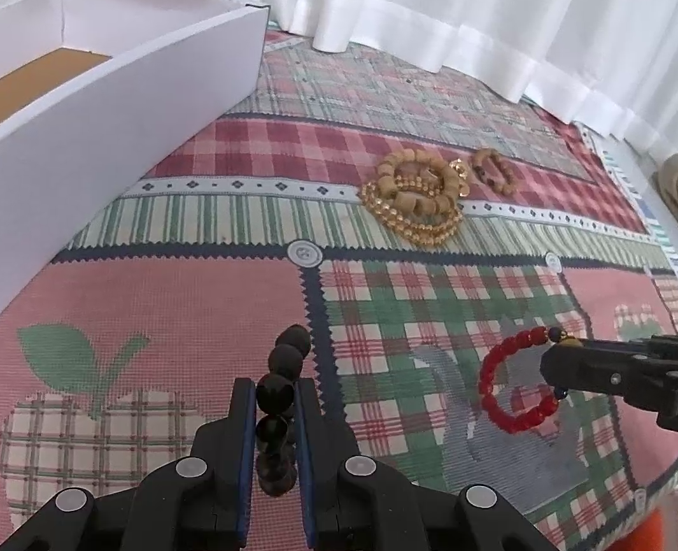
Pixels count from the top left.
Q1. What's the straight distance from the surface at 571,518 over to the surface at 60,464?
(A) 303 mm
(B) 622 mm
A1. A

Q2. What's the straight distance from the surface at 235,263 over to the surface at 494,254?
(A) 408 mm
(B) 213 mm
A2. B

Q3. What's the straight distance from the surface at 417,111 over to the surface at 309,146?
(A) 36 mm
(B) 62 mm
(C) 192 mm
(D) 109 mm
A3. C

Q4. depth of the surface at 571,518
(A) 270 mm
(B) 189 mm
A4. B

Q5. The surface at 60,464 — depth?
(A) 254 mm
(B) 134 mm
A5. B

